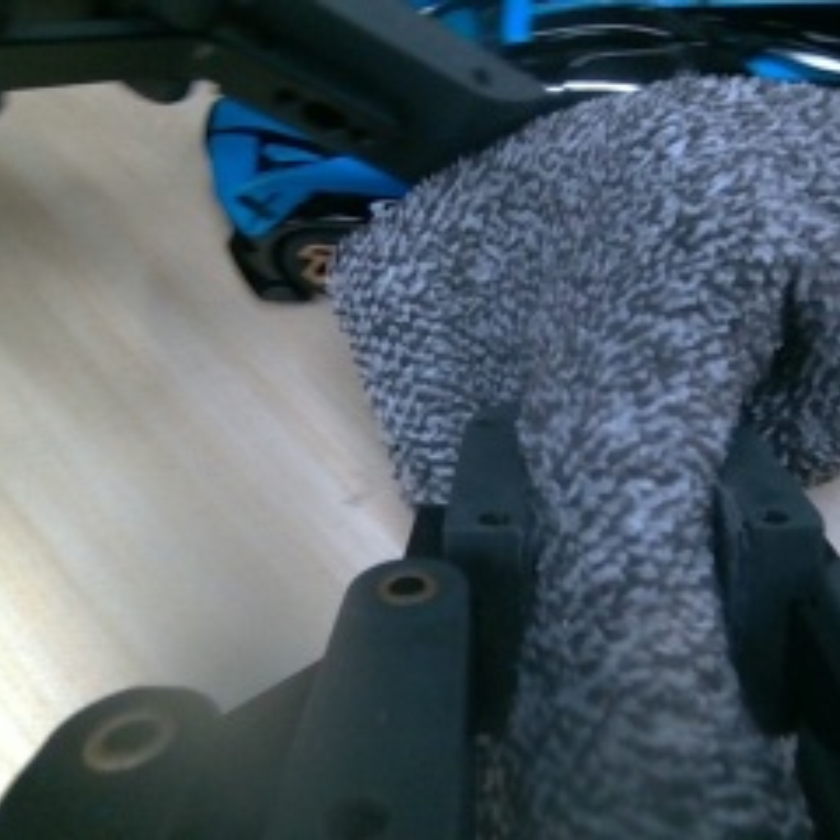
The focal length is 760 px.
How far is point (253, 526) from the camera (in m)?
0.129
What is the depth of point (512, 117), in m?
0.094
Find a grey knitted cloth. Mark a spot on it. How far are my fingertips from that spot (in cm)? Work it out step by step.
Where the fingertips would meet: pixel (595, 463), depth ≈ 11.2 cm
Grey knitted cloth: pixel (670, 299), depth ≈ 7.2 cm
Forward = object depth − fingertip depth = 7.2 − 11.2 = -4.0 cm
Right of the fingertips ≈ 0.4 cm
Down from the fingertips ≈ -1.8 cm
Distance = √(forward² + right² + down²) = √((-4.0)² + 0.4² + (-1.8)²) = 4.4 cm
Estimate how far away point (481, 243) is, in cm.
9.0
